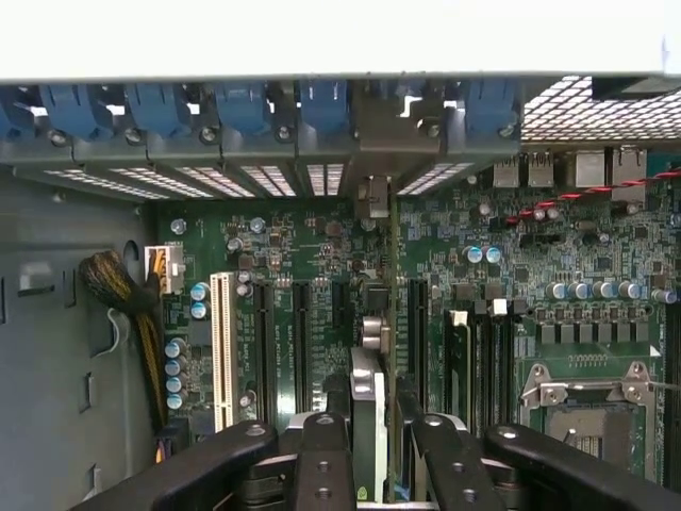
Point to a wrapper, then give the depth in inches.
I don't see the wrapper anywhere in the frame.
